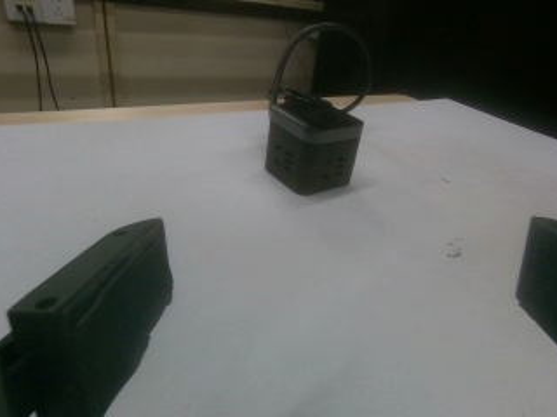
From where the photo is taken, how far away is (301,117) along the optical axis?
28.7 centimetres

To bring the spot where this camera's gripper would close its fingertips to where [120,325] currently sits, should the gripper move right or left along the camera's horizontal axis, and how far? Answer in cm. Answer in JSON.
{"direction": "left", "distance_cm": 4.6}

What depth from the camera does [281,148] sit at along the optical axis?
0.30 metres

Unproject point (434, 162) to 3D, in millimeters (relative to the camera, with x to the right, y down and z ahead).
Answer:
(171, -51, 403)

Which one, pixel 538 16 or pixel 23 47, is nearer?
pixel 538 16

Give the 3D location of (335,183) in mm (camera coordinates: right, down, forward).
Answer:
(48, -21, 315)

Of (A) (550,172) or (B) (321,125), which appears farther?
(A) (550,172)

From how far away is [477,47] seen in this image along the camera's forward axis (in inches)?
39.06

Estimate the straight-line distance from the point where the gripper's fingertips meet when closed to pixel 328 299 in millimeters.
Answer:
104

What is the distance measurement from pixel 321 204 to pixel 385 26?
1.25m

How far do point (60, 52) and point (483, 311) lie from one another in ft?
4.74

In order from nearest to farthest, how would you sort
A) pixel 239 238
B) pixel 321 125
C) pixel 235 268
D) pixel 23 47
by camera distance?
1. pixel 235 268
2. pixel 239 238
3. pixel 321 125
4. pixel 23 47

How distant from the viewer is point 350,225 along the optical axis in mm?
274

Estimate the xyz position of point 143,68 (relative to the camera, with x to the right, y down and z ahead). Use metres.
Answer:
(-0.497, -0.520, 1.437)

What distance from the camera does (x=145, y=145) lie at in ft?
1.15

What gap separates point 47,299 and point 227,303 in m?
0.14

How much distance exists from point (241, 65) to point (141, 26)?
43.0 centimetres

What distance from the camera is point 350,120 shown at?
0.30m

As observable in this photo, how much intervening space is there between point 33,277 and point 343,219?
191mm

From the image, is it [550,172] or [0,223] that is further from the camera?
[550,172]

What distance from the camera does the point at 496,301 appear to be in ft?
0.72

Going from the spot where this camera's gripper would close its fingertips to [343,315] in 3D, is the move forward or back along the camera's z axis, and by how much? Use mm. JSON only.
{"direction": "forward", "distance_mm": 85}

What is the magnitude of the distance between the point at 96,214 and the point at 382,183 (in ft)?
0.76

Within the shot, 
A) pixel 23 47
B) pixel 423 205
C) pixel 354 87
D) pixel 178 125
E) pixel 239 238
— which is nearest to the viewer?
pixel 239 238

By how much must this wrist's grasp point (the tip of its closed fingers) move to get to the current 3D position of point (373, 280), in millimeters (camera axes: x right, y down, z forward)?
(39, 36, 112)

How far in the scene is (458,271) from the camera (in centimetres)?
24.2

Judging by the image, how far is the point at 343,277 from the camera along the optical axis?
0.22 metres
